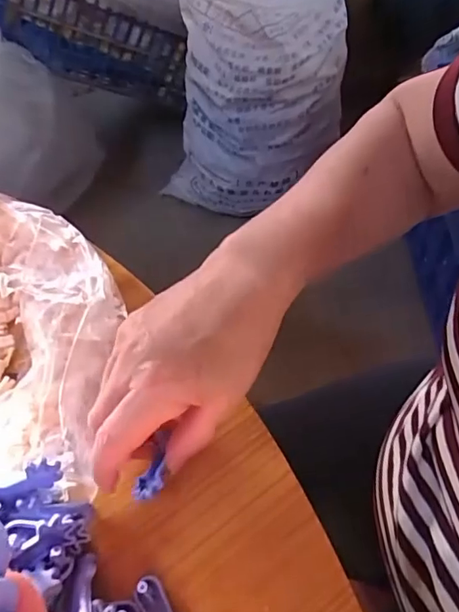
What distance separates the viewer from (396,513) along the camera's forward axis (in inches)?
14.04

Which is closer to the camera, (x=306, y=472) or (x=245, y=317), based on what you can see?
(x=245, y=317)

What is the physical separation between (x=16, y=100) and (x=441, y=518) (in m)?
1.261

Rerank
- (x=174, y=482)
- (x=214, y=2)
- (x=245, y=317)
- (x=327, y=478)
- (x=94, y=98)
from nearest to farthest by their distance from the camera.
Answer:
(x=245, y=317) < (x=174, y=482) < (x=327, y=478) < (x=214, y=2) < (x=94, y=98)

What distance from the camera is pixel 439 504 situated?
13.38 inches

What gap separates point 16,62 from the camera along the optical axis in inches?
45.90

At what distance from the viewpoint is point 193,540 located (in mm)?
272

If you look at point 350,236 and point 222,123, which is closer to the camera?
point 350,236

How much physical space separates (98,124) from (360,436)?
116.2 cm

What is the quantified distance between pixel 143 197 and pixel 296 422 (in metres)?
1.091

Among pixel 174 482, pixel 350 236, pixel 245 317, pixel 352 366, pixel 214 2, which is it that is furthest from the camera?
pixel 352 366

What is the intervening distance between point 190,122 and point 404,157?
105.3cm

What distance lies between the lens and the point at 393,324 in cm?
106.8

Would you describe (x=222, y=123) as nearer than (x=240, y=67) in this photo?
No

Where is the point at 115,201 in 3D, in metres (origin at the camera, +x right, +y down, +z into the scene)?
(-0.323, -0.299, 1.484)

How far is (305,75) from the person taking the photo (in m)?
1.012

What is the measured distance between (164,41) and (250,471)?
4.166 ft

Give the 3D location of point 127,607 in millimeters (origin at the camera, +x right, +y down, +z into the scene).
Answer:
(-49, 145, 252)

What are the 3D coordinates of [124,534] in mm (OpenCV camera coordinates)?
(-55, 121, 277)

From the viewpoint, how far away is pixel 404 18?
4.325ft

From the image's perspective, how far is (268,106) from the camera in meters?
1.055

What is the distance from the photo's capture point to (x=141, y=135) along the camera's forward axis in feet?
4.745

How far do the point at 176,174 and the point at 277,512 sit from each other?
131.9cm
